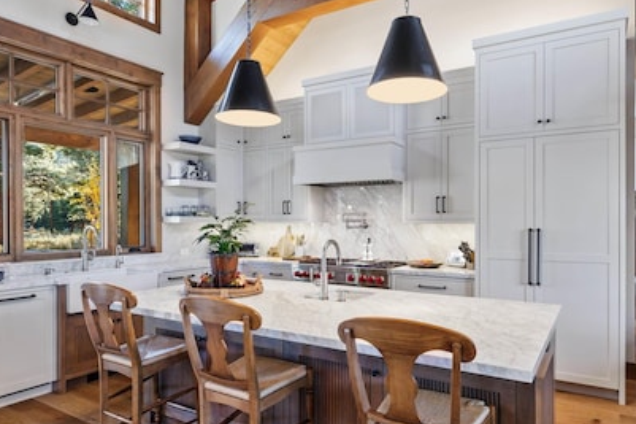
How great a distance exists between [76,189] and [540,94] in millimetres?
4248

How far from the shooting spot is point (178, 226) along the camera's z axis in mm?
5358

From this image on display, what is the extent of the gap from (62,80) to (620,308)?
5087 mm

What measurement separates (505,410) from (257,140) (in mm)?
4604

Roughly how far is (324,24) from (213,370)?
4.80m

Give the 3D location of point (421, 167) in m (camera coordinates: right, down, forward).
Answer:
(1.03, -0.43, 4.46)

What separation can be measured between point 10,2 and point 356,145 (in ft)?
10.4

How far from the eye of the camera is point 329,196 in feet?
17.8

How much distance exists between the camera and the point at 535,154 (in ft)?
11.5

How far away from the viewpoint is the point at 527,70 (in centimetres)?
354

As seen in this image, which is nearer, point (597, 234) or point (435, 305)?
point (435, 305)

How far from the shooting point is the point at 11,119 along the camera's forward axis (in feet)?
13.3

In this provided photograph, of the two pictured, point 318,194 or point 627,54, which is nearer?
point 627,54

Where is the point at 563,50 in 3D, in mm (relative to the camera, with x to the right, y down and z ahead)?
(1875, -1224, 3408)

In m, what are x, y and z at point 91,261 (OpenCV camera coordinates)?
(-2.15, 0.48, 4.43)

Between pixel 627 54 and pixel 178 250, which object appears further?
pixel 178 250

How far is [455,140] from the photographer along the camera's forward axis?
4.26 m

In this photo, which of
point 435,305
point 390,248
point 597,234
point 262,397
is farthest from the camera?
point 390,248

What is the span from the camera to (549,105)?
136 inches

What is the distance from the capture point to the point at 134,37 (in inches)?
195

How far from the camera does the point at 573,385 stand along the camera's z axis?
11.0 ft

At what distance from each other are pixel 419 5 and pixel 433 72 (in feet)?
10.5

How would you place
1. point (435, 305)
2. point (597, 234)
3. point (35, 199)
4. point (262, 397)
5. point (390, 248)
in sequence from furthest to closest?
1. point (390, 248)
2. point (35, 199)
3. point (597, 234)
4. point (435, 305)
5. point (262, 397)
